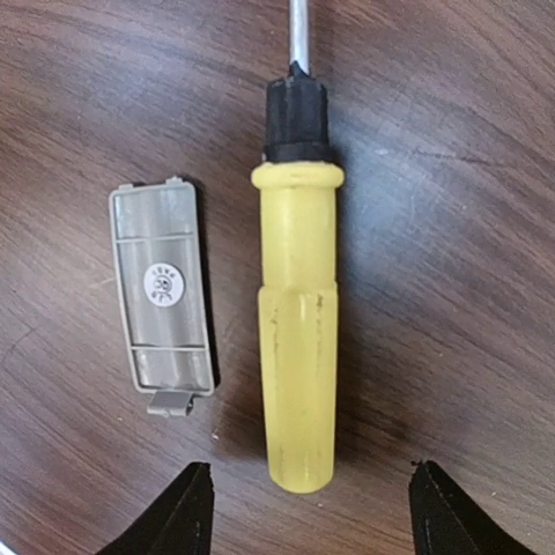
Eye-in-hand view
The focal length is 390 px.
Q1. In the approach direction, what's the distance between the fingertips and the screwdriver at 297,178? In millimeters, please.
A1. ~12 mm

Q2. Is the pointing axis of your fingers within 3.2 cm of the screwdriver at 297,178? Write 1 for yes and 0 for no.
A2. 0

